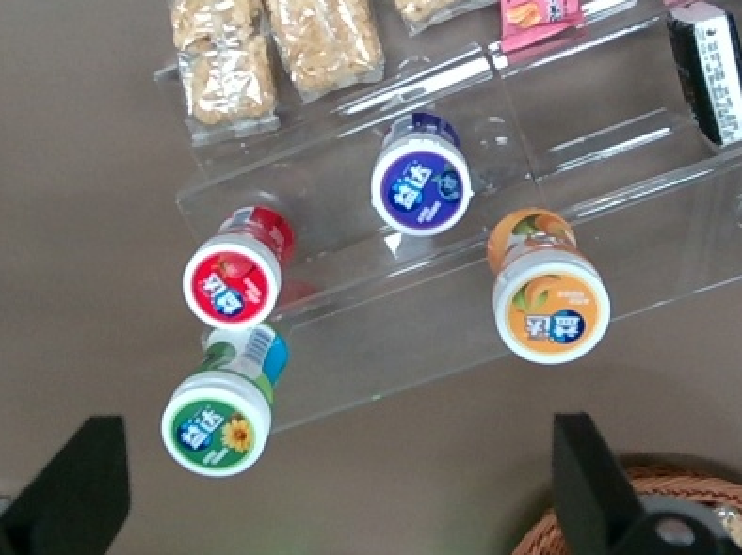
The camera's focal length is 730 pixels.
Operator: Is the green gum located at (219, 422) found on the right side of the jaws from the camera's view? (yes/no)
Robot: no
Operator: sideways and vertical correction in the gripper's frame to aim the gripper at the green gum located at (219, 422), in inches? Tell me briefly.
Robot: Go 3.2 in left and 4.1 in down.
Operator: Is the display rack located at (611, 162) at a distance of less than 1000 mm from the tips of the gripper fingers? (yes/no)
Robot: yes
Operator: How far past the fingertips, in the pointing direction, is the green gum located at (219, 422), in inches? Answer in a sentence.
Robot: Measured along the approach axis, the fingertips are short of the green gum located at (219, 422) by 8.2 in.
